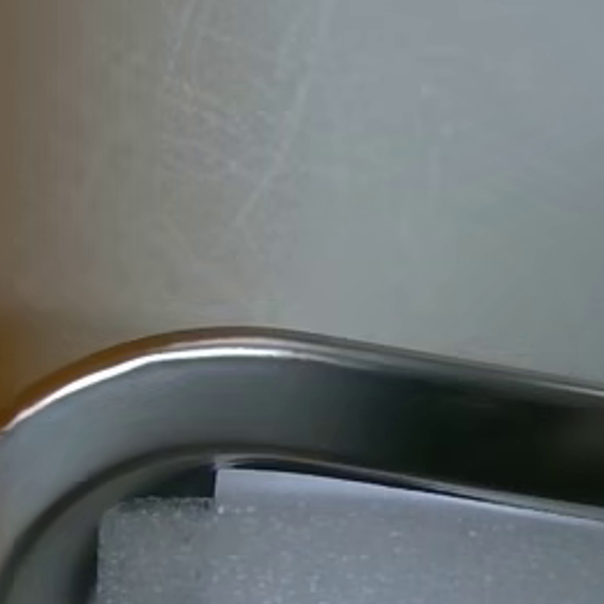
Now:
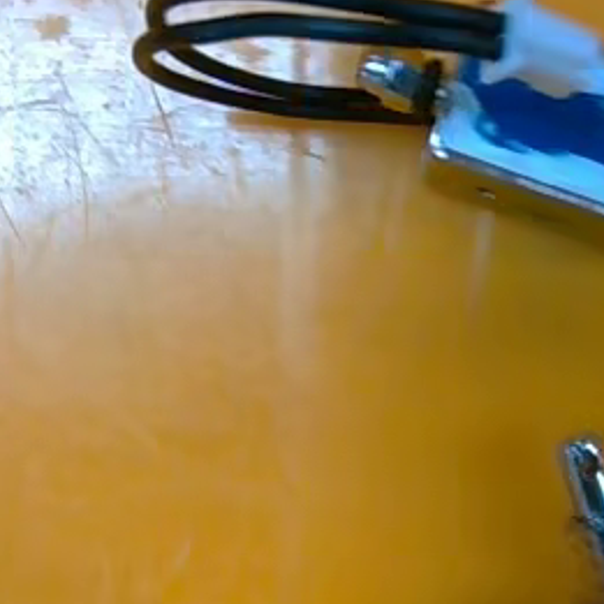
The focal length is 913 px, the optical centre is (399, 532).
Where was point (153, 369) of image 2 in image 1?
out of view
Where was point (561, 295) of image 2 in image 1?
out of view
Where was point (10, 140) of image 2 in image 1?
out of view
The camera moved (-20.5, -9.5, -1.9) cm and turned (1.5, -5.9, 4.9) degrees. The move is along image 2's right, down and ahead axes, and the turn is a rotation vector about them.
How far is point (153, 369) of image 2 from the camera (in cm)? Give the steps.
Match in image 1: out of view, so can't triangulate
Depth ≈ 11.3 cm
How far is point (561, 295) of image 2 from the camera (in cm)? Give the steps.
Match in image 1: out of view, so can't triangulate
Depth ≈ 10.9 cm
